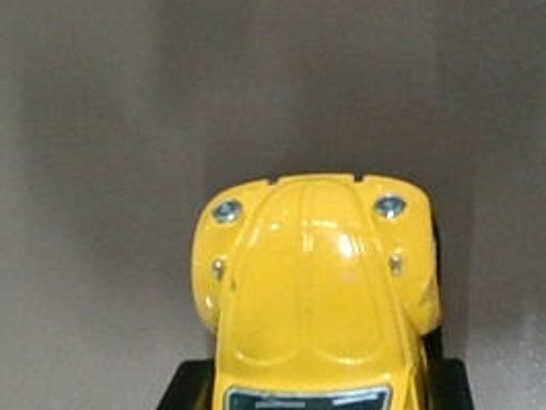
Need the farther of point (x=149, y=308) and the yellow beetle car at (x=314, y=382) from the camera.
point (x=149, y=308)
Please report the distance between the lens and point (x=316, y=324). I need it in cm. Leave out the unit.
14.0
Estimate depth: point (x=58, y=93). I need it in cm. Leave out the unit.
17.7
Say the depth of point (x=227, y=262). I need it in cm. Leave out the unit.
14.7
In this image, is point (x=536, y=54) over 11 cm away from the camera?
Yes.
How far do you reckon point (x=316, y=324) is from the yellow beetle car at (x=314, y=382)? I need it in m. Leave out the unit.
0.009
